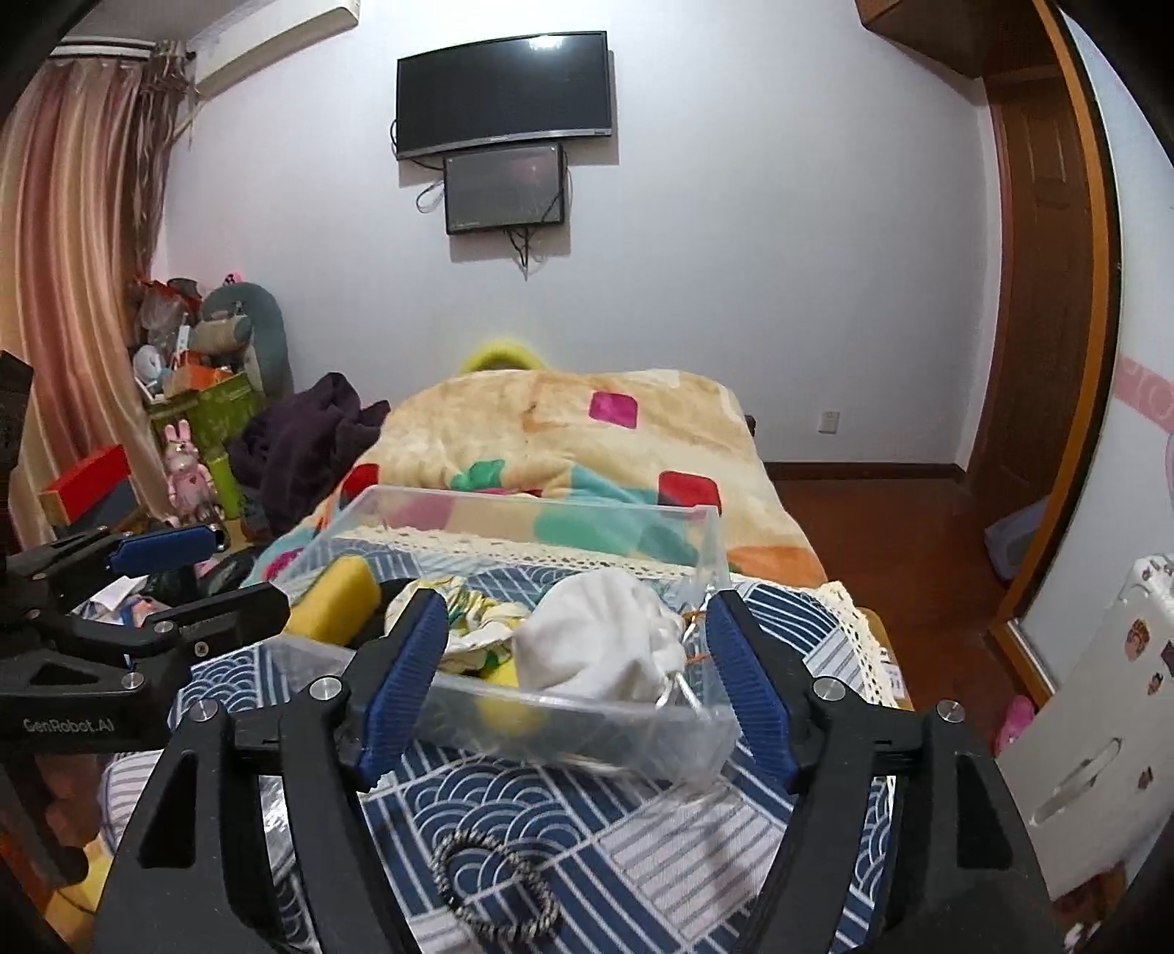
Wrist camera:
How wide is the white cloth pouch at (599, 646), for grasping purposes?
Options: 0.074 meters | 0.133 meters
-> 0.074 meters
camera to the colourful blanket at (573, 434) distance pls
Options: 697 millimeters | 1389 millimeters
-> 697 millimeters
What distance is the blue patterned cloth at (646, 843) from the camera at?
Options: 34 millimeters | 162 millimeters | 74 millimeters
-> 162 millimeters
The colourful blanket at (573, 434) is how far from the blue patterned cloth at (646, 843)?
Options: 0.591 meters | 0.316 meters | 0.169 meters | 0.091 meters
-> 0.591 meters
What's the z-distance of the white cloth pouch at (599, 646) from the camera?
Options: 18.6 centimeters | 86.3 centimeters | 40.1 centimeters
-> 18.6 centimeters
